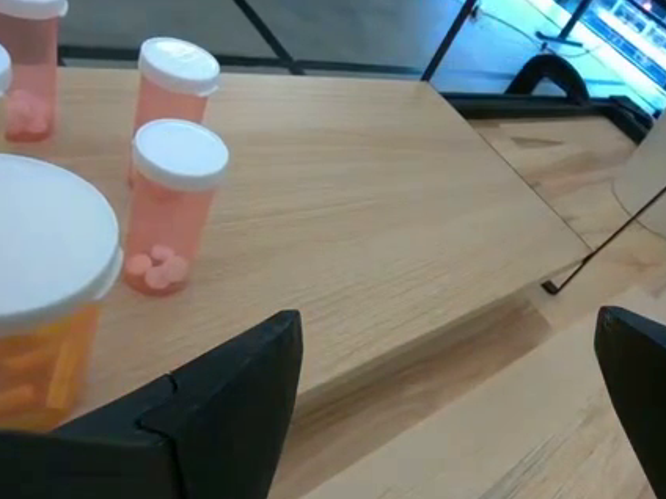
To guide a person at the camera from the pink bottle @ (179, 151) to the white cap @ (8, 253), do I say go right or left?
Left
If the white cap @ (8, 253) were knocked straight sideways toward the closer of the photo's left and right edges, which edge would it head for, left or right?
Left
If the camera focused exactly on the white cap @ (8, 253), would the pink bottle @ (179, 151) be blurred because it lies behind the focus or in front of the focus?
Behind the focus
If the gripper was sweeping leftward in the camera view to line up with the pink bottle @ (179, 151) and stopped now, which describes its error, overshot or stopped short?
Stopped short
